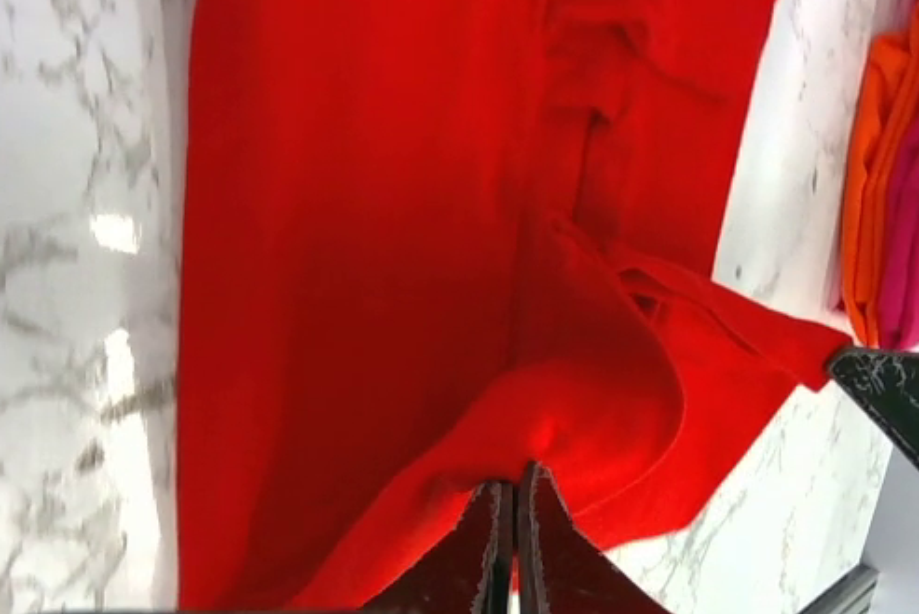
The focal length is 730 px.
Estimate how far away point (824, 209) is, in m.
0.42
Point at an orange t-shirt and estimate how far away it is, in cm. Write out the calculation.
Location: (867, 181)
Endpoints: (851, 322), (907, 28)
Span in pixels = √((907 - 851)² + (322 - 28)²) = 299 px
Real span ≈ 16.6 cm
Distance = focal length · real span / span in pixels = 730 · 16.6 / 299 = 40.5 cm
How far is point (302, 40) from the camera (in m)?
0.18
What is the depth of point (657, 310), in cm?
26.5
